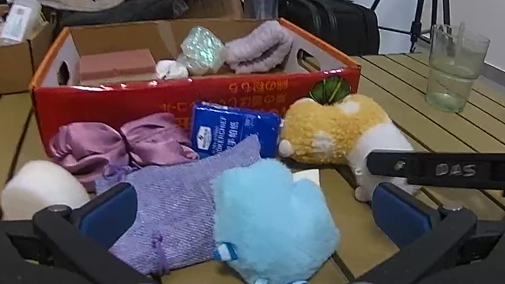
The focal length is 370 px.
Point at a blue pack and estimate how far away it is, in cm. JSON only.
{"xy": [219, 127], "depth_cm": 30.7}
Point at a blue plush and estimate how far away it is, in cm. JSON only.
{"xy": [277, 230], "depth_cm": 20.1}
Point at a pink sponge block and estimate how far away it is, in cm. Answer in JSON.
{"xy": [123, 65], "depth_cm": 44.8}
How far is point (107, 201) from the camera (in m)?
0.115
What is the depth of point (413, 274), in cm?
6.4
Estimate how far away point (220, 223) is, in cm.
20.3
